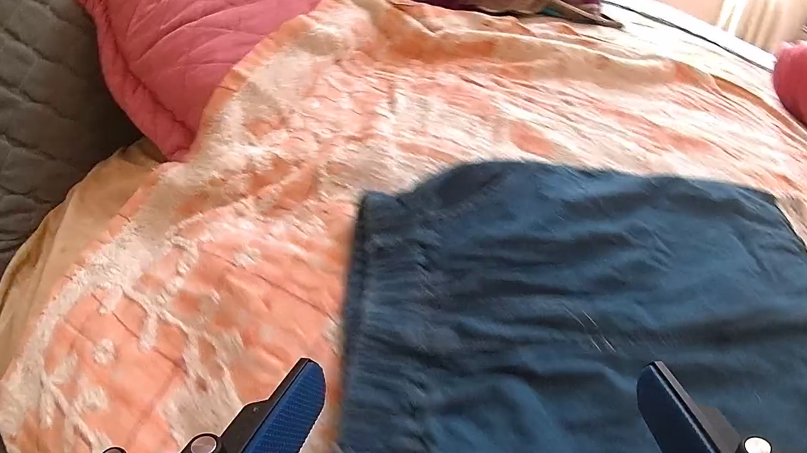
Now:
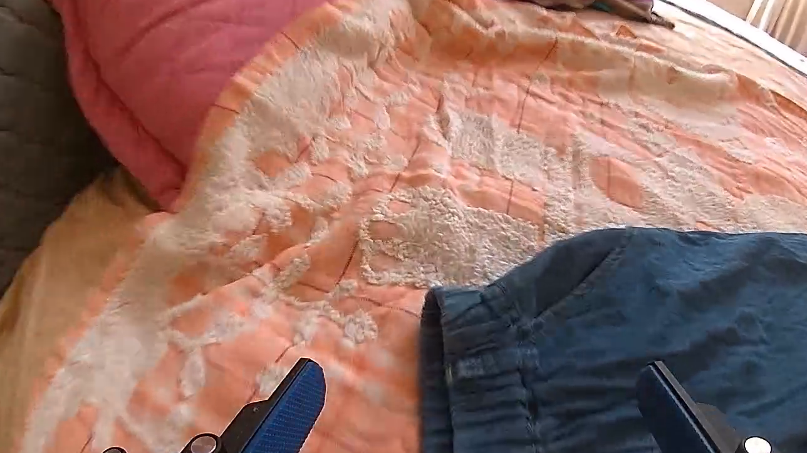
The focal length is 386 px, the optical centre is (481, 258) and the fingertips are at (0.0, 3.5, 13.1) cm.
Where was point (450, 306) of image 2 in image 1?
[372, 201]
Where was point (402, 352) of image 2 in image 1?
[339, 238]
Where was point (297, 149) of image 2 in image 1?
[278, 119]
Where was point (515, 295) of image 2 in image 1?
[421, 195]
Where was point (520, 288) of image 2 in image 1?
[426, 191]
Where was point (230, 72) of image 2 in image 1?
[230, 63]
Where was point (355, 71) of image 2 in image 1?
[324, 66]
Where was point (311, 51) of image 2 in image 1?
[291, 50]
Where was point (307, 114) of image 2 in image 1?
[287, 95]
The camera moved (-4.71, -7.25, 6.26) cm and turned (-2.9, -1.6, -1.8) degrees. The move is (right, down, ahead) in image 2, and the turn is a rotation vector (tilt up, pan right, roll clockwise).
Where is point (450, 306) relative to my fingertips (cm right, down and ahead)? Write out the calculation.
In image 1: (372, 201)
Lens distortion: small
Corrected for the turn = (372, 201) rotated by (2.9, 1.6, 1.8) degrees = (385, 178)
Disparity in y = 178 - 306 = -128 px
Pixels from centre = 178 - 258 = -80 px
Depth = (focal length · move down - pixels from centre · move ahead) / disparity = (386 · (-7.25) - (-80) · 6.26) / (-128) = (-2798.5 - (-500.8)) / (-128) = -2297.7 / (-128) = 18.0 cm
Right of the camera = (x - centre x) · depth / focal length = (450 - 481) · 18.0 / 386 = -1.4 cm
Down from the camera = (y - centre y) · depth / focal length = (306 - 258) · 18.0 / 386 = 2.2 cm
Offset = (right, down, depth) - fingertips = (-1.4, 2.2, 18.0) - (0.0, 3.5, 13.1) = (-1.4, -1.3, 4.9) cm
Would closing now pinch that exact spot? no
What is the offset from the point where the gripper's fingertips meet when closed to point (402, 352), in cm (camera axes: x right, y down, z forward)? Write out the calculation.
In image 1: (339, 238)
Lens distortion: small
Corrected for the turn = (339, 238) rotated by (2.9, 1.6, 1.8) degrees = (352, 214)
Disparity in y = 214 - 352 = -138 px
Pixels from centre = 214 - 258 = -44 px
Depth = (focal length · move down - pixels from centre · move ahead) / disparity = (386 · (-7.25) - (-44) · 6.26) / (-138) = (-2798.5 - (-275.44)) / (-138) = -2523.06 / (-138) = 18.3 cm
Right of the camera ≈ -3.9 cm
Down from the camera ≈ 4.6 cm
Offset = (right, down, depth) - fingertips = (-3.9, 4.6, 18.3) - (0.0, 3.5, 13.1) = (-3.9, 1.1, 5.2) cm
Would closing now pinch that exact spot? no
